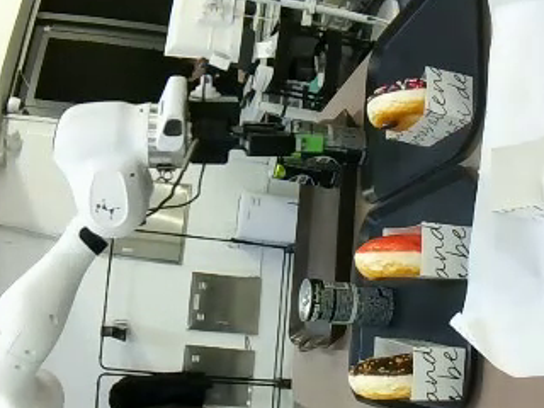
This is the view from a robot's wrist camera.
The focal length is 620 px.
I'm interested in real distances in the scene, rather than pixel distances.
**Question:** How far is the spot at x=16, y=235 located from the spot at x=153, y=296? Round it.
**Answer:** Measured point to point, the spot at x=16, y=235 and the spot at x=153, y=296 are 1.0 m apart.

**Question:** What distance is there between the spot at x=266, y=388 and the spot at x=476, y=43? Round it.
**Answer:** The distance of the spot at x=266, y=388 from the spot at x=476, y=43 is about 3.4 m.

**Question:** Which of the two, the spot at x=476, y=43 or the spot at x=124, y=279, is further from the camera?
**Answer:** Between the spot at x=476, y=43 and the spot at x=124, y=279, the object deeper in the scene is the spot at x=124, y=279.

